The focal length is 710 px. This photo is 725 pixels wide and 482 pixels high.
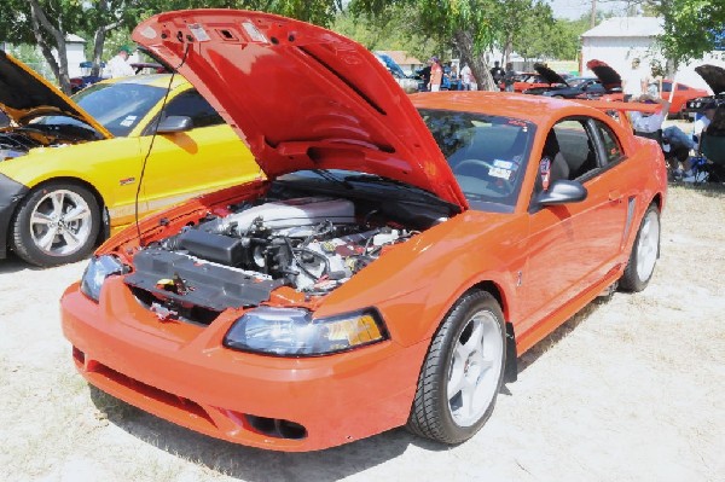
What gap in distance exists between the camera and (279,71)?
132 inches

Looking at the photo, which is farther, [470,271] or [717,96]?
[717,96]

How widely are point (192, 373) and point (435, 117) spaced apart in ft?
7.52

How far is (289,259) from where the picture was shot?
3260 mm

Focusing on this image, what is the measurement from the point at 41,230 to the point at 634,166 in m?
4.62

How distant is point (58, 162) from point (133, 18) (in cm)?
1684

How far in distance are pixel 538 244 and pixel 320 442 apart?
162 centimetres

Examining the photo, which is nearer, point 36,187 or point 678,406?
point 678,406

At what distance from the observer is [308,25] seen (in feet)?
9.12

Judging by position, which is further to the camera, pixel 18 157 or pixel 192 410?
pixel 18 157

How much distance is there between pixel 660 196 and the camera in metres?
5.52

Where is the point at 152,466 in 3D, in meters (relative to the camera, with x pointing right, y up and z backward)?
(-0.89, -0.96, -3.01)

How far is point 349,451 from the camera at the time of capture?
319 centimetres

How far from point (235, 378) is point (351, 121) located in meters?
1.52

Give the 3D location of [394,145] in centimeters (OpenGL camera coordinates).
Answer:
(16, 46, -344)

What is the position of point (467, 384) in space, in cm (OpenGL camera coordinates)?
(48, -66, -328)

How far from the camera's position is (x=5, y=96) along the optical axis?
244 inches

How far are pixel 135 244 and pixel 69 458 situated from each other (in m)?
1.09

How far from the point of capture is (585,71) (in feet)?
114

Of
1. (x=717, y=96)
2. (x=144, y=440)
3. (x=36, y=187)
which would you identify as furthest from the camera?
(x=717, y=96)

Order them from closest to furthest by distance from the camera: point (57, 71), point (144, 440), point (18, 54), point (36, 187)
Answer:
1. point (144, 440)
2. point (36, 187)
3. point (57, 71)
4. point (18, 54)

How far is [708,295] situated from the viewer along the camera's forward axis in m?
5.55

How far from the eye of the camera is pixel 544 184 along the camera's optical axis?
383cm
